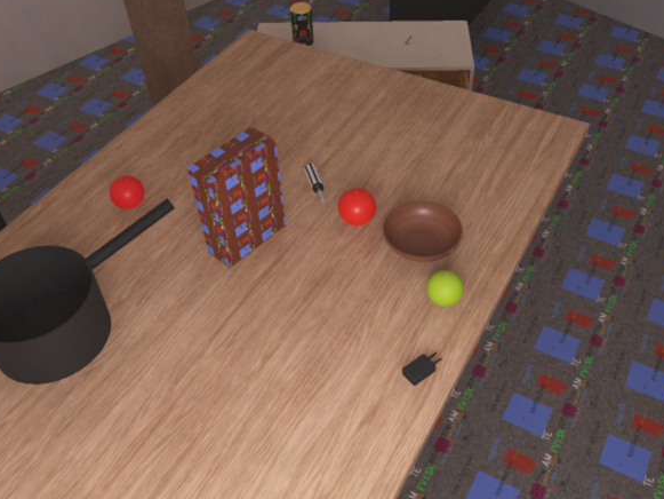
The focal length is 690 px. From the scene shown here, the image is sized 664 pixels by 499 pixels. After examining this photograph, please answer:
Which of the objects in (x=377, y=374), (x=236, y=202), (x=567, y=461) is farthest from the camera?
(x=567, y=461)

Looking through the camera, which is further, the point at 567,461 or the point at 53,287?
the point at 567,461

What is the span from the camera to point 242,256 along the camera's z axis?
127.2cm

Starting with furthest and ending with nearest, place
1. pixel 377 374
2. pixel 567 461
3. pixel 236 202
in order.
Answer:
pixel 567 461, pixel 236 202, pixel 377 374

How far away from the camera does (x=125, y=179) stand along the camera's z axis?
1.346 m

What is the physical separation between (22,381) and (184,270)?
1.062 feet

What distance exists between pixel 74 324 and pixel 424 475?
1079 millimetres

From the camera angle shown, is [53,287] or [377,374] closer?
[377,374]

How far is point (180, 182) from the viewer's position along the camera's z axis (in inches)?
56.23

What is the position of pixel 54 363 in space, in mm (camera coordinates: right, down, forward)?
(-433, 177, 1079)

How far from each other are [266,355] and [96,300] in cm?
28.6

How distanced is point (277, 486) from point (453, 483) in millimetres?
930

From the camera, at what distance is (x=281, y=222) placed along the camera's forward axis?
4.309 feet

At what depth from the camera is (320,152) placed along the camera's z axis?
58.11 inches

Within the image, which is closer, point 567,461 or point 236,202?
point 236,202

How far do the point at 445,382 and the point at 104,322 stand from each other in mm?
564

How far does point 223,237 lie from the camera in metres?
1.201

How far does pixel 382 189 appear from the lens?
1.389 metres

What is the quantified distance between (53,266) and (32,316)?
9.6 cm

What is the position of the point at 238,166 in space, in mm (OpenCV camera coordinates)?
(-155, -137, 1139)

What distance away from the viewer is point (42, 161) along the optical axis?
273.7cm

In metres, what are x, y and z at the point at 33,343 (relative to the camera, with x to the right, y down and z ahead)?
(-0.445, 0.140, 1.031)

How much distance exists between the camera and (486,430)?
6.151 ft
